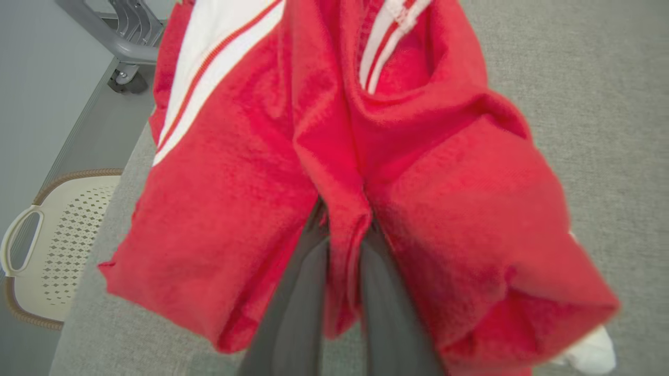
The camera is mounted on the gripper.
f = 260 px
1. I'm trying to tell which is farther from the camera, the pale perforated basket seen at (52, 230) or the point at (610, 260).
The pale perforated basket seen at (52, 230).
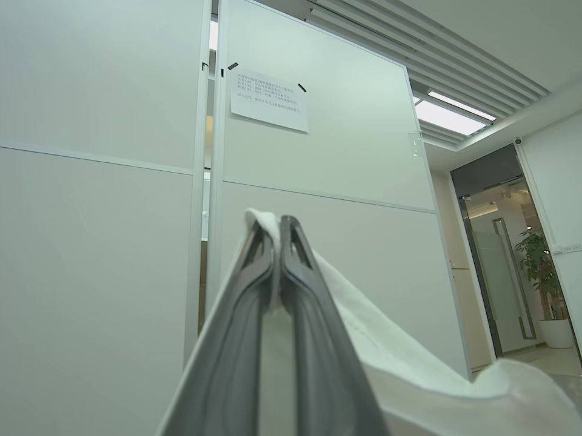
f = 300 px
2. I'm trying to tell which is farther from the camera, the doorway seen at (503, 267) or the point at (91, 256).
The doorway seen at (503, 267).
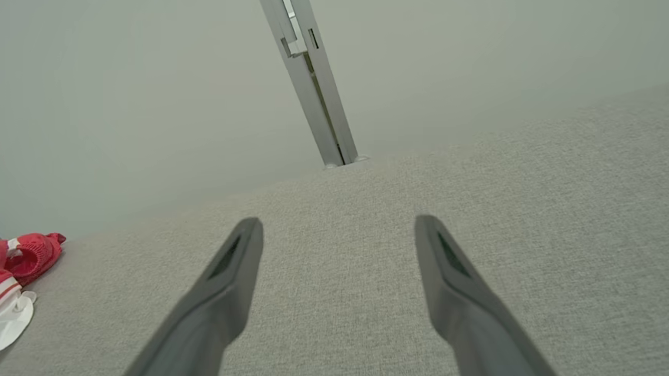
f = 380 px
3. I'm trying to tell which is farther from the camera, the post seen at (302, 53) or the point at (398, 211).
The post seen at (302, 53).
